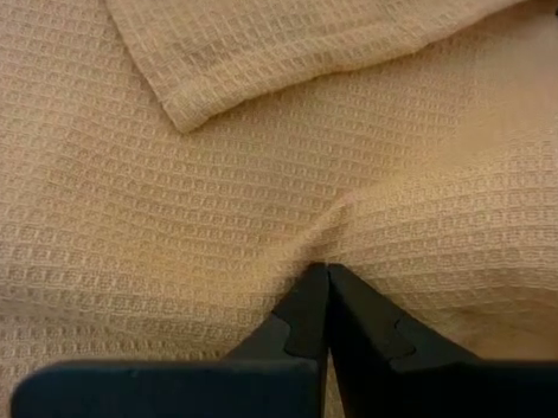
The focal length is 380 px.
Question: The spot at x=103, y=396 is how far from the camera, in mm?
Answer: Roughly 36 millimeters.

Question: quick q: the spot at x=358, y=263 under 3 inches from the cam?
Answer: No.

